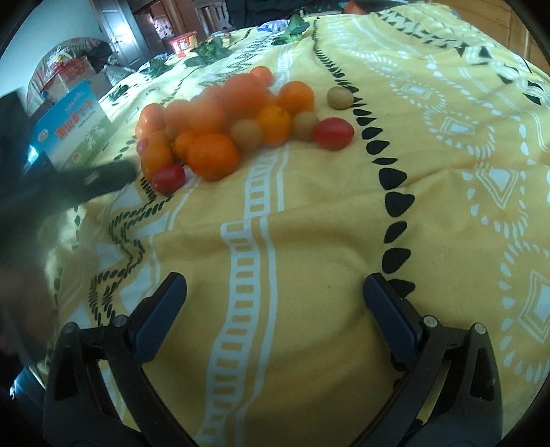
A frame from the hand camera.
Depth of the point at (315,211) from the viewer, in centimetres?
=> I'd say 11.4cm.
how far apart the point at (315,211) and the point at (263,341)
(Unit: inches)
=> 2.9in
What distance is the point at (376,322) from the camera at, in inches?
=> I'd estimate 3.5in.
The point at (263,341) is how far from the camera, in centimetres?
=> Around 9.3cm.
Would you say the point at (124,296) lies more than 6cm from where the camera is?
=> yes
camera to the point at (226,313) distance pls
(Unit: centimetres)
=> It's about 10.6cm away.
